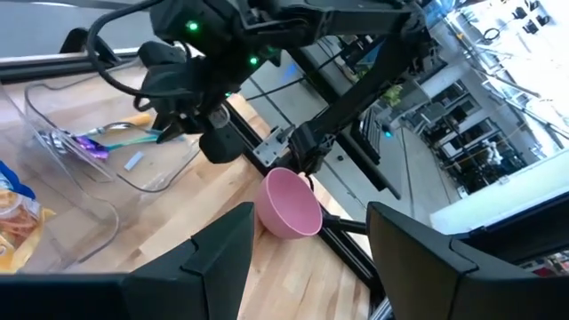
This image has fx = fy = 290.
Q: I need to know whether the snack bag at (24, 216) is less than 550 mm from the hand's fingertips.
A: Yep.
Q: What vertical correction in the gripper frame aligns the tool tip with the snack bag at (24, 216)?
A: 73 mm down.
